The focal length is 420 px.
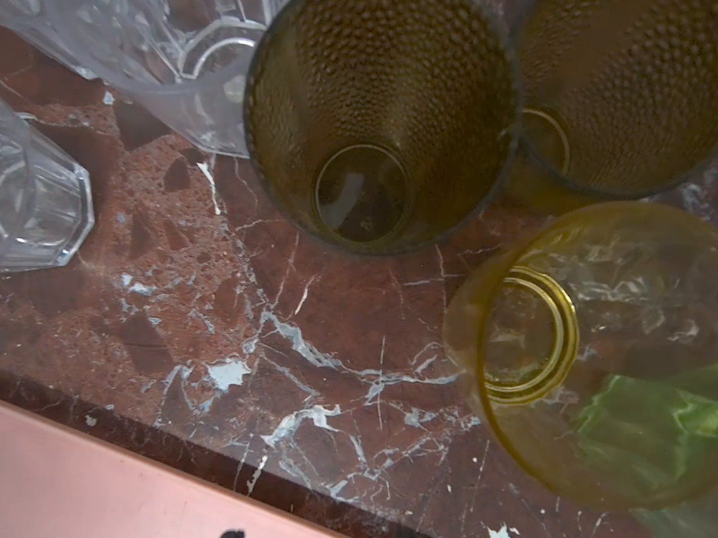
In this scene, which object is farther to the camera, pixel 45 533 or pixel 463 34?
pixel 45 533

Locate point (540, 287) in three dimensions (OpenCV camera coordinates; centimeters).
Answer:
(8.7, 1.0, 22.1)

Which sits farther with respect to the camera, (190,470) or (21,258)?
(190,470)

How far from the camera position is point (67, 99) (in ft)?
0.72

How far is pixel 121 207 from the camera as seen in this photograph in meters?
0.22

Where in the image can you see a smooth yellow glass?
(620, 294)

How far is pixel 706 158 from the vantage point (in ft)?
0.49

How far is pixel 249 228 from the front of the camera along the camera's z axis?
218mm

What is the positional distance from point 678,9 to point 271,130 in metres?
0.14

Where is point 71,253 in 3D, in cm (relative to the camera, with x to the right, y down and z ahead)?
(-15.2, -0.8, 21.1)

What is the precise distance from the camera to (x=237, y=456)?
8.24 inches

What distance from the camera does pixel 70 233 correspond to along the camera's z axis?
0.20m

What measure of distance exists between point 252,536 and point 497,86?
0.21 m

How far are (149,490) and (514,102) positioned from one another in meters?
0.23

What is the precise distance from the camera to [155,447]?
0.21 metres

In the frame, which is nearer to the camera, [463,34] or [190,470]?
[463,34]

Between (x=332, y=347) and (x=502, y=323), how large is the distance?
85 mm

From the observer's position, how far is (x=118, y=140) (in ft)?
0.72
